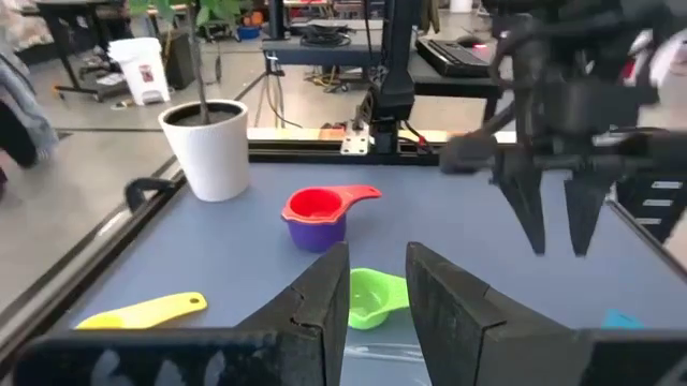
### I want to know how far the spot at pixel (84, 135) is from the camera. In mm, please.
2968 millimeters

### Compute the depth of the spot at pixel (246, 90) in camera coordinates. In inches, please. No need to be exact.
146 inches

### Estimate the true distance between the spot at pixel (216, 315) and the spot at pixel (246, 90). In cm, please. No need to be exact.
367 centimeters

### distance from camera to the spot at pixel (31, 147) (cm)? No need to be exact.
276 centimeters

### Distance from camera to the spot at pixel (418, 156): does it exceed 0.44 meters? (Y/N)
Y

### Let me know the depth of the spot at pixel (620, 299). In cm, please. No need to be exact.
40 centimeters

